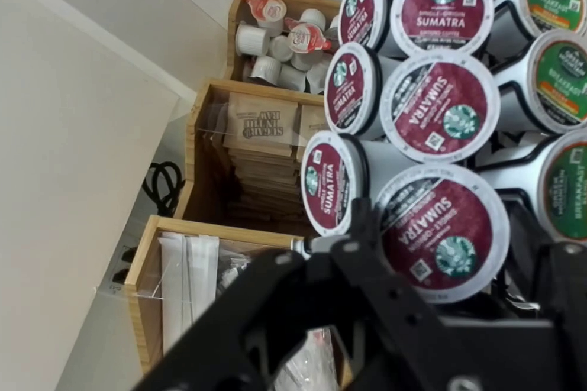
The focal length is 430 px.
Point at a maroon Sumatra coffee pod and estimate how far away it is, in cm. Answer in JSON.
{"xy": [447, 234], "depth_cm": 14.4}
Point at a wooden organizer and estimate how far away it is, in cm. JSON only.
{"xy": [209, 226], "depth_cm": 32.5}
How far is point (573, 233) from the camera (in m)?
0.16
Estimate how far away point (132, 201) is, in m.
0.41
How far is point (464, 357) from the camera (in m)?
0.07
